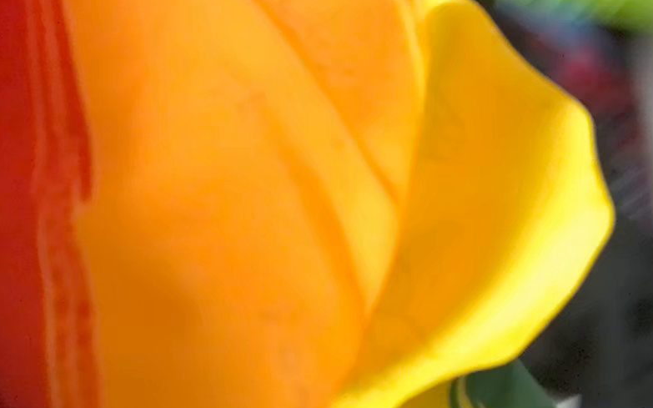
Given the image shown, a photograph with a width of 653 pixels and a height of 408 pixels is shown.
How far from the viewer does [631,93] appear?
300mm

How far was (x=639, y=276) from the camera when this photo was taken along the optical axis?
28.7 cm

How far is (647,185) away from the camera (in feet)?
0.94

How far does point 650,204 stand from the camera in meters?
0.29

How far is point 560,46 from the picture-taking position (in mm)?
297

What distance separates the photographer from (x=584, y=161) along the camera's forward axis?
108mm
